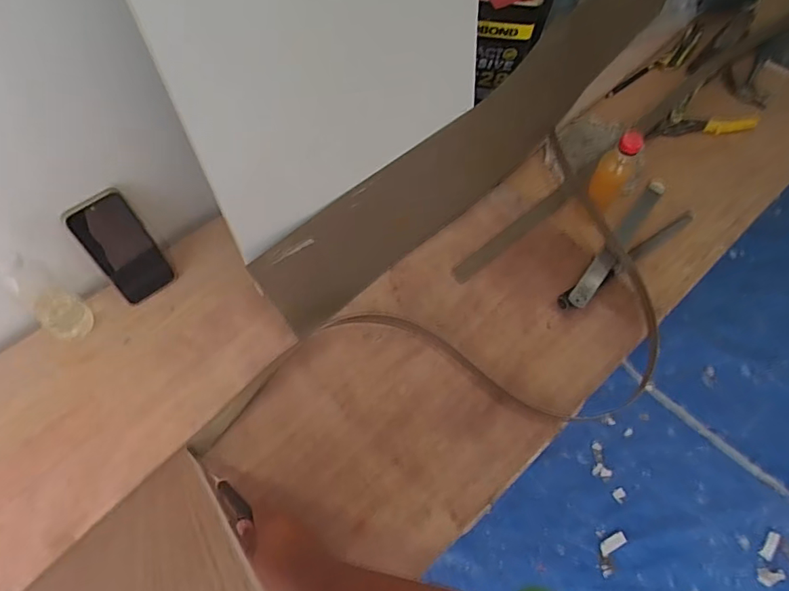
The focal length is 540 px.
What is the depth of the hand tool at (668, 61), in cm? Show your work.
Edges: (608, 97), (700, 23)
True size parallel to the image plane ≈ 23.6 cm
Size in pixels = √((700 - 608)² + (97 - 23)²) = 118 px
Depth = focal length × true size / size in pixels = 540 × 23.6 / 118 = 108.0 cm
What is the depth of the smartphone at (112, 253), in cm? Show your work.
Edges: (87, 199), (154, 293)
True size parallel to the image plane ≈ 16.2 cm
Size in pixels = √((154 - 87)² + (293 - 199)²) = 115 px
Depth = focal length × true size / size in pixels = 540 × 16.2 / 115 = 76.1 cm
